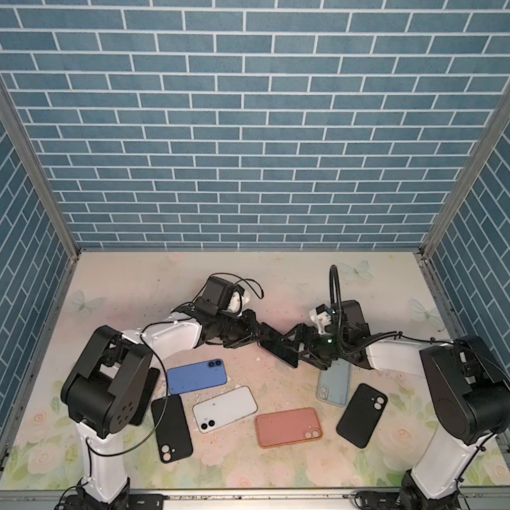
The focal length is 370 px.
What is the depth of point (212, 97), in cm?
88.7
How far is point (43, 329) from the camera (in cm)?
109.6
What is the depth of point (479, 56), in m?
0.826
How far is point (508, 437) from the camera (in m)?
0.904
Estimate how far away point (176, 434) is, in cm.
85.3
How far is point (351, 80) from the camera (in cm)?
85.6
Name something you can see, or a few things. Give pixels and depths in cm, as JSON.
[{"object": "white phone", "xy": [233, 404], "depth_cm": 90.2}, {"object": "black phone case", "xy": [172, 431], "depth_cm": 85.9}, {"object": "pink phone case", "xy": [283, 427], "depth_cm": 87.1}]
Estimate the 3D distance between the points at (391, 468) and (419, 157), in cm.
79.5
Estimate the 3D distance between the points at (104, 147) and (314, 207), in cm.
62.4
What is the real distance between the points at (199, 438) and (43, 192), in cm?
80.3
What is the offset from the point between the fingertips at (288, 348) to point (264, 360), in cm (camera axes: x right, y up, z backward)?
-6.0, -3.5, -2.0
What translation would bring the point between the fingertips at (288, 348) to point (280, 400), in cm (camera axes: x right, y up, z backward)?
-2.6, -11.9, 5.3
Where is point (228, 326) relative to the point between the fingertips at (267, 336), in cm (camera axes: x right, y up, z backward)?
-9.4, 3.7, 10.4
